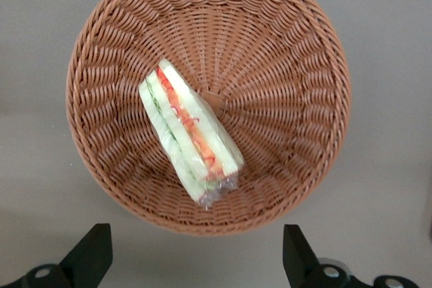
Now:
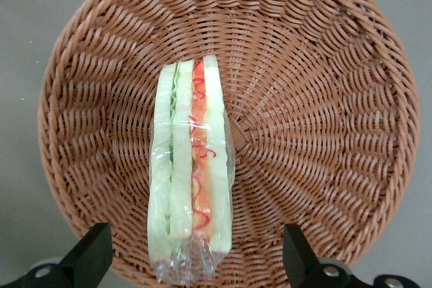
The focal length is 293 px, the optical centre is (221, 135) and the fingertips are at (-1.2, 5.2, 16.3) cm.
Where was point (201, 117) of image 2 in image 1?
[177, 102]
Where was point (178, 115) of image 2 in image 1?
[164, 110]
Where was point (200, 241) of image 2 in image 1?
[216, 174]
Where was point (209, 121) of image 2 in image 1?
[183, 102]
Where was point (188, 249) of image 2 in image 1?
[211, 181]
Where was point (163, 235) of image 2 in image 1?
[193, 182]
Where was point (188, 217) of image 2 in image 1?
[201, 163]
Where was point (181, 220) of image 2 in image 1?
[198, 168]
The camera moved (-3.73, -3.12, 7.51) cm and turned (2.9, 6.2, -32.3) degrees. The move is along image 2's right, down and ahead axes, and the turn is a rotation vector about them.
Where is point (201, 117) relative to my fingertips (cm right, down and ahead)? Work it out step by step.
Same point in image 1: (177, 102)
Lens distortion: small
With the camera's turn undone = (177, 102) rotated by (-2.9, -6.2, 32.3) degrees = (167, 88)
Parallax in x = 167 - 201 = -34 px
Pixels from centre = 167 - 221 = -54 px
Depth = (focal length × move right - pixels from centre × move ahead) / parallax = (293 × (-3.73) - (-54) × 7.51) / (-34) = (-1092.89 - (-405.54)) / (-34) = -687.35 / (-34) = 20.2 cm
Right of the camera = (x - centre x) × depth / focal length = (201 - 221) × 20.2 / 293 = -1.4 cm
Down from the camera = (y - centre y) × depth / focal length = (117 - 135) × 20.2 / 293 = -1.2 cm
Offset = (right, down, depth) - fingertips = (-1.4, -1.2, 20.2) - (-1.2, 5.2, 16.3) = (-0.2, -6.4, 3.9) cm
Would closing now pinch that exact spot? no
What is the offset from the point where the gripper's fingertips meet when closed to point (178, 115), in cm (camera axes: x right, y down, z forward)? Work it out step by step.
Same point in image 1: (164, 110)
Lens distortion: small
With the camera's turn undone = (164, 110) rotated by (-2.9, -6.2, 32.3) degrees = (151, 88)
Parallax in x = 151 - 178 = -27 px
Pixels from centre = 151 - 221 = -70 px
Depth = (focal length × move right - pixels from centre × move ahead) / parallax = (293 × (-3.73) - (-70) × 7.51) / (-27) = (-1092.89 - (-525.7)) / (-27) = -567.19 / (-27) = 21.0 cm
Right of the camera = (x - centre x) × depth / focal length = (178 - 221) × 21.0 / 293 = -3.1 cm
Down from the camera = (y - centre y) × depth / focal length = (115 - 135) × 21.0 / 293 = -1.4 cm
Offset = (right, down, depth) - fingertips = (-3.1, -1.4, 21.0) - (-1.2, 5.2, 16.3) = (-1.9, -6.6, 4.7) cm
Would closing now pinch that exact spot? no
